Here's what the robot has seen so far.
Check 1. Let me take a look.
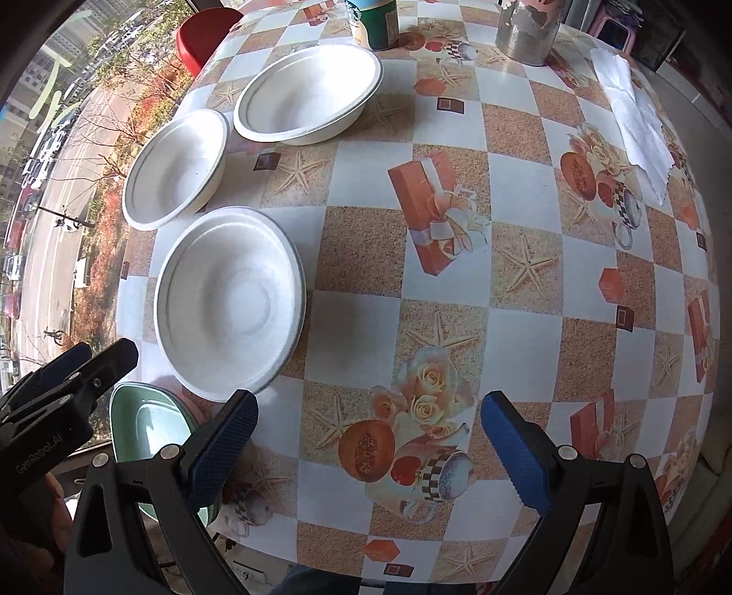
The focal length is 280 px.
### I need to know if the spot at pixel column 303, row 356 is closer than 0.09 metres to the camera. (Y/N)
N

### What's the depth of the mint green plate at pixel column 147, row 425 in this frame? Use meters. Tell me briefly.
0.205 metres, roughly.

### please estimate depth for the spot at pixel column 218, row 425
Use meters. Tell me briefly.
0.076 metres.

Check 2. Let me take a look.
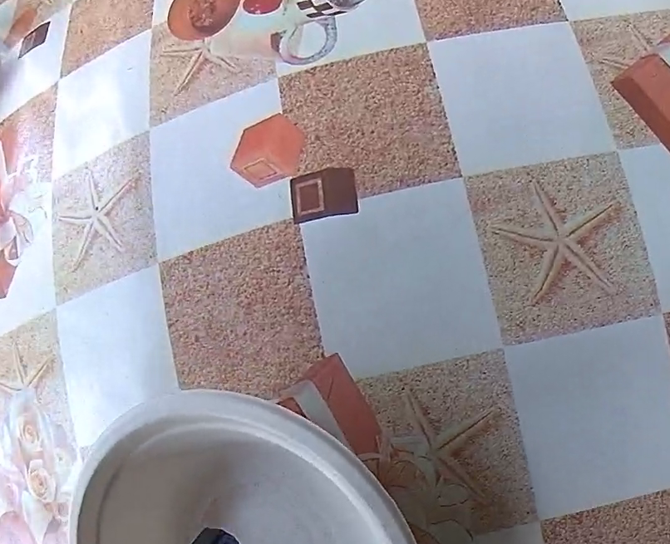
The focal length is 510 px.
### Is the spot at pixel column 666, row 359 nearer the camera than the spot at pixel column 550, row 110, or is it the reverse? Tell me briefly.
It looks like the spot at pixel column 666, row 359 is nearer.

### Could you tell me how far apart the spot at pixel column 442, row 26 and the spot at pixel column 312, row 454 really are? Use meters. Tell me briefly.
approx 0.197 metres

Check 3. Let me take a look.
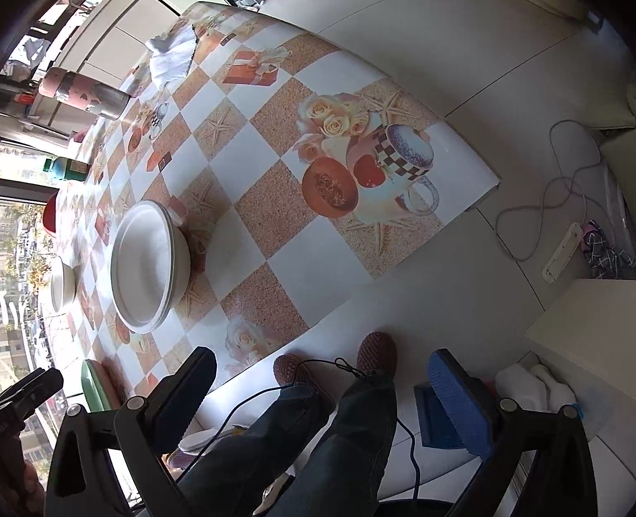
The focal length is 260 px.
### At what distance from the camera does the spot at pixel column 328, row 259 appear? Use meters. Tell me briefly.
It's 0.201 metres away.

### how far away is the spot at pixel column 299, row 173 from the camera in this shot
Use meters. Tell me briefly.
Close to 0.212 metres.

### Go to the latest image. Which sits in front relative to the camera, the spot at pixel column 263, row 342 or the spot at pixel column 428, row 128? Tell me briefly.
That's the spot at pixel column 428, row 128.

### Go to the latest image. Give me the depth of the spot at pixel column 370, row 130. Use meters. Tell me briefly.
0.191 metres or so.

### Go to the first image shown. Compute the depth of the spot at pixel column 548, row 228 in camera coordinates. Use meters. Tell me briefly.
About 0.184 metres from the camera.

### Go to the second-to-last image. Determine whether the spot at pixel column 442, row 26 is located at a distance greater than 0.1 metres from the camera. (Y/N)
Y

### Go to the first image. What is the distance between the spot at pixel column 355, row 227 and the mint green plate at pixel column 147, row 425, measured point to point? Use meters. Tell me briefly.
Just about 0.280 metres.

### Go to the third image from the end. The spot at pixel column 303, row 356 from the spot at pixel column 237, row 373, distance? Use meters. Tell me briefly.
0.051 metres

